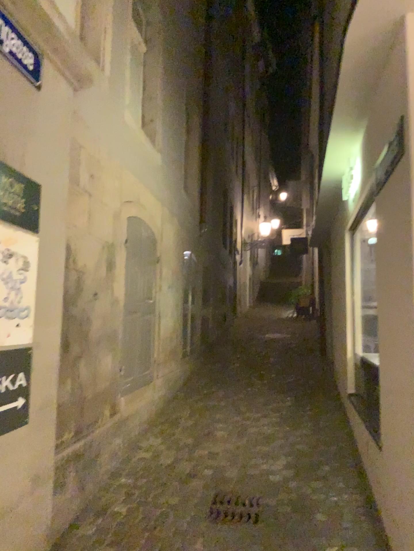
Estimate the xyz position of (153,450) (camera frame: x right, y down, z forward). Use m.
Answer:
(-0.50, 1.69, 4.32)

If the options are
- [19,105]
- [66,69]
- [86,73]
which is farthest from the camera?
[86,73]

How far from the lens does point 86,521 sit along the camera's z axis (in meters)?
3.12

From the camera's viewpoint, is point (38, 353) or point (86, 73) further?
point (86, 73)

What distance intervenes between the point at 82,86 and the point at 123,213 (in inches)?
57.3

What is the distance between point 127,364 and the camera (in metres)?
4.61

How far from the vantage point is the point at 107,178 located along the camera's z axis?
3971mm

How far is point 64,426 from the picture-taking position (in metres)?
3.11

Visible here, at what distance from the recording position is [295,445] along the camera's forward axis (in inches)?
176

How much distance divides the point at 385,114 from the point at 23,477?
2.80 meters

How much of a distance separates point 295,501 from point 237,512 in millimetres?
451

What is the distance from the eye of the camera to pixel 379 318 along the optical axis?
2822mm

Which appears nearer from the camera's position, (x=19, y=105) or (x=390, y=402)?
(x=19, y=105)

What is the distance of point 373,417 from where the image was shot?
3.63 meters

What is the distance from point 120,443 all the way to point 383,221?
307 centimetres

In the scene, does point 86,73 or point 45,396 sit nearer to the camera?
point 45,396

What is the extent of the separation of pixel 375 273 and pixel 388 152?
76 cm

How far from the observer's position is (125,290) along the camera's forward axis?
14.5ft

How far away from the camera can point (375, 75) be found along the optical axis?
2.77m

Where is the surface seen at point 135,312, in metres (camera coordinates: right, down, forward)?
(-0.74, 0.45, 4.85)

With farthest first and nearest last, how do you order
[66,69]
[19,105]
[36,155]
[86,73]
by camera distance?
1. [86,73]
2. [66,69]
3. [36,155]
4. [19,105]

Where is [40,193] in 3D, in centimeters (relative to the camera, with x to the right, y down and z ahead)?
(-93, -43, 259)

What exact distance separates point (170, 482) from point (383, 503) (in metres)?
1.70
